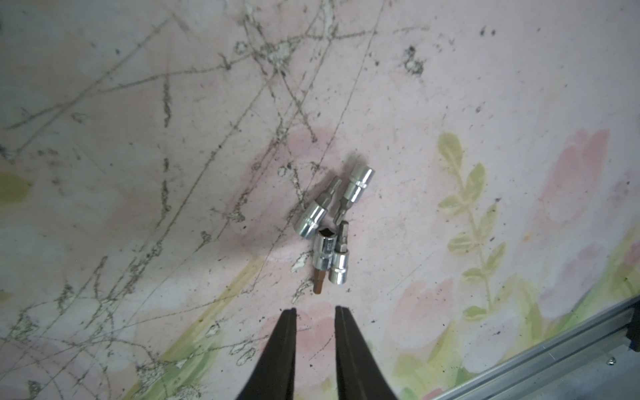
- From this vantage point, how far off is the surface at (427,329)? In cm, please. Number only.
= 17.4
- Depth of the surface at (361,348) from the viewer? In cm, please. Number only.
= 7.1
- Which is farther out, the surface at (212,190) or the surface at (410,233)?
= surface at (410,233)
